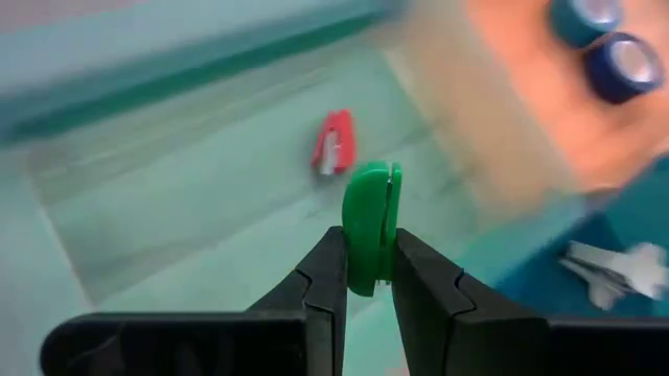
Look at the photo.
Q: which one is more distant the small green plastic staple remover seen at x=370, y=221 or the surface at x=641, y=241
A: It's the surface at x=641, y=241.
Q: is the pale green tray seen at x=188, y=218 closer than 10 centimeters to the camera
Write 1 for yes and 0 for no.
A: 0
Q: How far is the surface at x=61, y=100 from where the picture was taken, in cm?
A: Its depth is about 16.6 centimeters.
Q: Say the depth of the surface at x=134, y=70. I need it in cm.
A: Depth: 17.7 centimeters.
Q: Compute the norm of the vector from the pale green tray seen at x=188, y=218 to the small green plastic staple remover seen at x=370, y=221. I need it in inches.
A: roughly 5.3 inches
